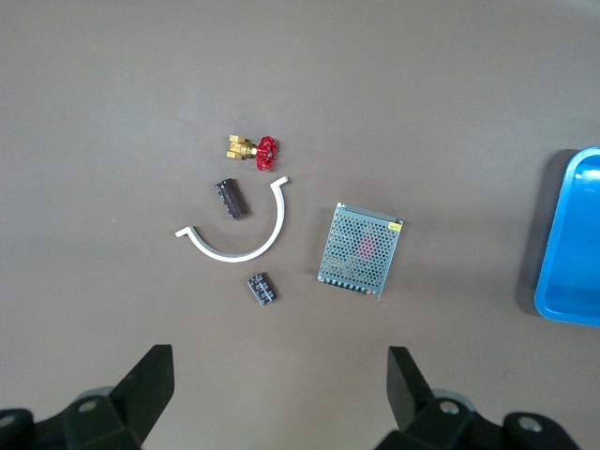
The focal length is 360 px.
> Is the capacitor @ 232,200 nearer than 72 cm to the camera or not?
yes
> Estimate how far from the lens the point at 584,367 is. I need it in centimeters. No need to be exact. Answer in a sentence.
From the viewpoint of this photo, the point at 584,367 is 60 cm away.
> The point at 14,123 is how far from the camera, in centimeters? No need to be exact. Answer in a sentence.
The distance from the camera to the point at 14,123 is 58 cm.
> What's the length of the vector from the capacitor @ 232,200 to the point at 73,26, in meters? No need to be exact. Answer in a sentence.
The segment joining the capacitor @ 232,200 and the point at 73,26 has a length of 0.36 m.
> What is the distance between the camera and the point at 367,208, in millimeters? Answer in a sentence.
The distance from the camera to the point at 367,208 is 575 mm.
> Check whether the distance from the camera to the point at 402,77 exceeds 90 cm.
no
